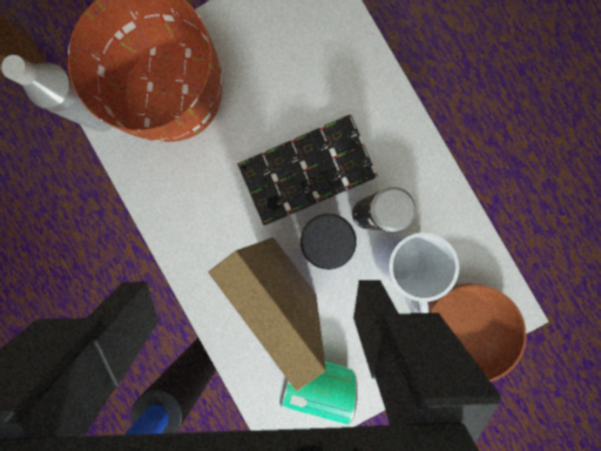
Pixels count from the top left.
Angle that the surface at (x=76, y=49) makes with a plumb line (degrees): 1
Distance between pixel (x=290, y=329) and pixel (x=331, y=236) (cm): 13.8
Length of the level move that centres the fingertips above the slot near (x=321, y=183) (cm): 10.7
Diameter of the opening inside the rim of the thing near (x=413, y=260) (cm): 8.3
